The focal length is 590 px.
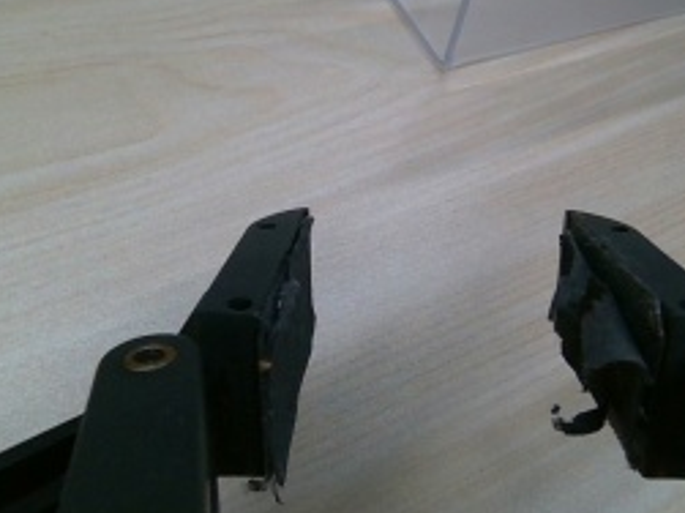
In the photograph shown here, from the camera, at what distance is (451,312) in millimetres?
141

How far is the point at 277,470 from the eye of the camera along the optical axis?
0.078m

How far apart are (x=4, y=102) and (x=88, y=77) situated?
22mm

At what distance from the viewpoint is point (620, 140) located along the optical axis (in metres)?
0.172

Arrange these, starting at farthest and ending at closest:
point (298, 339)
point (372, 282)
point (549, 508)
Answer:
point (372, 282) → point (549, 508) → point (298, 339)

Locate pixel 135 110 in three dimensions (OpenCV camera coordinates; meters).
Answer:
(-0.055, -0.039, 0.162)

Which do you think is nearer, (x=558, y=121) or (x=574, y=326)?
(x=574, y=326)

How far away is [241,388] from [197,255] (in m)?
0.074

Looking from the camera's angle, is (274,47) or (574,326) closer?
(574,326)

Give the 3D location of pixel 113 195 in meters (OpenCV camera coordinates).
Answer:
(-0.056, -0.015, 0.149)

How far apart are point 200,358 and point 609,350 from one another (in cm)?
5.2

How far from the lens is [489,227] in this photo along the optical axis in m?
0.153

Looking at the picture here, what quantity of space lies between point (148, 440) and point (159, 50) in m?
0.143

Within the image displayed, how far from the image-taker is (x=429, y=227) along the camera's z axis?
152 millimetres

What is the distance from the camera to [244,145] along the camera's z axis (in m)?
0.159

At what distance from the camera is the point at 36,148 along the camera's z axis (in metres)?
0.153

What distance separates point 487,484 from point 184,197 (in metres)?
0.097

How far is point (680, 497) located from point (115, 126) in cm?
16.1

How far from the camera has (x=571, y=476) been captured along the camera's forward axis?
12.5cm

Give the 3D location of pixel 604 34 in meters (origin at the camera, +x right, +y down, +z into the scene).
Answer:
(0.090, -0.077, 0.194)

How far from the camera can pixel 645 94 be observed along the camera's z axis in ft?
0.599

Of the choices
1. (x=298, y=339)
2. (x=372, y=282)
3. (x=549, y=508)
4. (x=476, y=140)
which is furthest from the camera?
(x=476, y=140)

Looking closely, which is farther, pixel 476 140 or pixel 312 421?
pixel 476 140
